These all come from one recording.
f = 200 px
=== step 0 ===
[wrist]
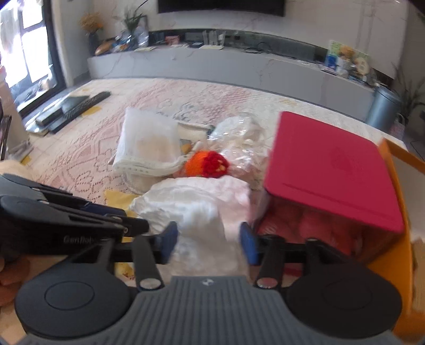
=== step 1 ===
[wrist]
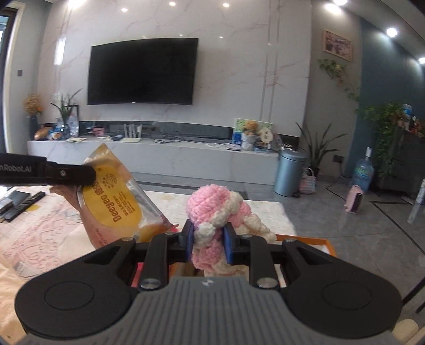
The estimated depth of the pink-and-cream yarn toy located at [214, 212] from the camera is 0.13 m.
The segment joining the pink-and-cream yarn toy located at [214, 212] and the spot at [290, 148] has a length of 1.86 m.
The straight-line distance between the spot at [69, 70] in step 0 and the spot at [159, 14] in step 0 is 1.35 m.
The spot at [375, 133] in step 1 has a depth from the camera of 1.82 m.
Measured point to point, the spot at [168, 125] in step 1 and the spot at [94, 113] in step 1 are 0.92 m apart.
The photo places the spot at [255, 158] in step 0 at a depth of 0.22 m.
